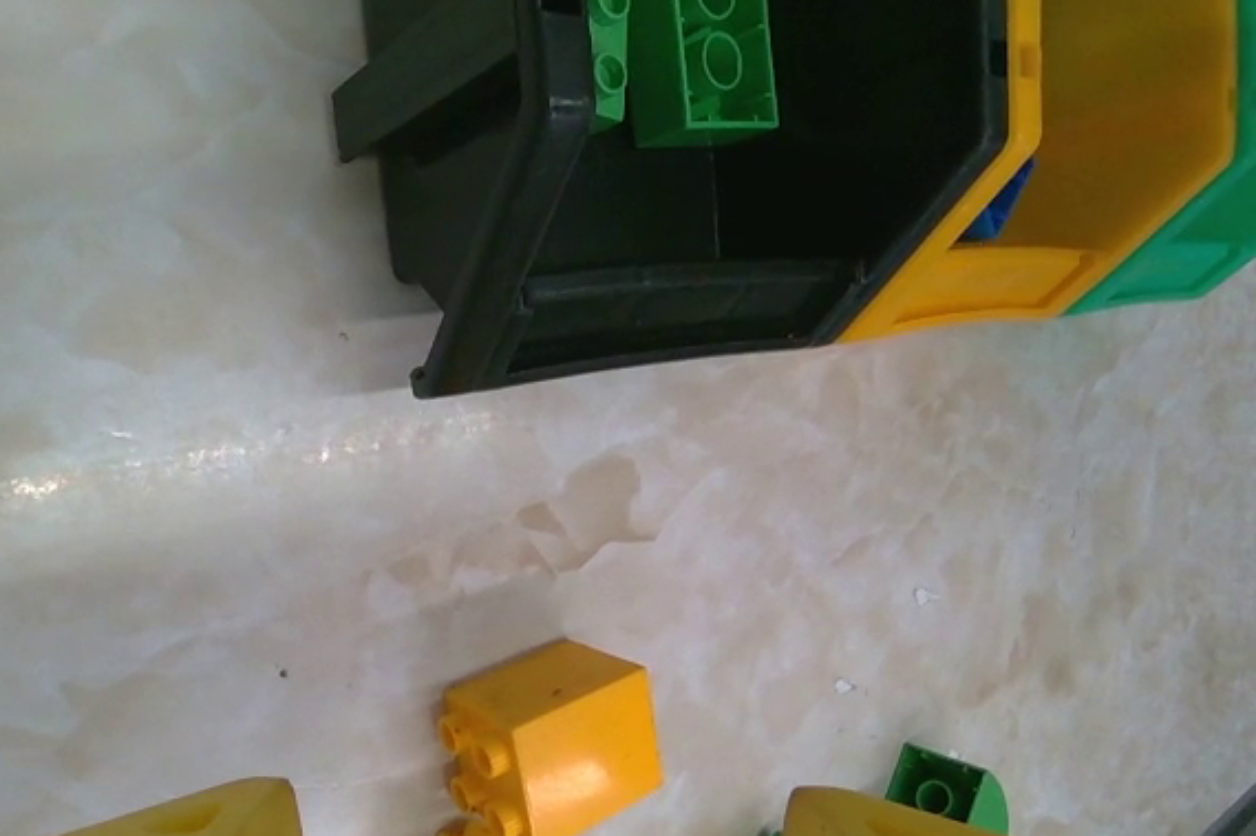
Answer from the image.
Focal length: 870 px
Between the yellow brick seen at (552, 735) and the black bin seen at (831, 215), the distance is 5.6 inches.
The yellow brick seen at (552, 735) measures 2.0 inches across.
